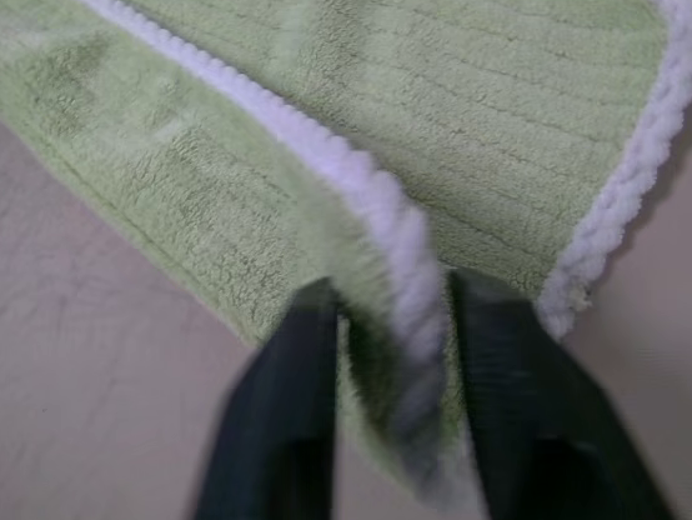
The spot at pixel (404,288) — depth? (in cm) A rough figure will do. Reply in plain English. The range from the camera to the spot at pixel (404,288) is 8 centimeters.
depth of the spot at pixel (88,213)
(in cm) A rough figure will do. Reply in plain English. Looking through the camera, the spot at pixel (88,213) is about 17 centimeters away.
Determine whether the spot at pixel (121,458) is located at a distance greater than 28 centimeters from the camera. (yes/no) no
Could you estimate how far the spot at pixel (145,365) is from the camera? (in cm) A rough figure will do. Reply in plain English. The spot at pixel (145,365) appears at a camera distance of 14 centimeters.
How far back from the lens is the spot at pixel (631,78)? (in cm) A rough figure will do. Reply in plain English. The distance from the camera to the spot at pixel (631,78) is 13 centimeters.
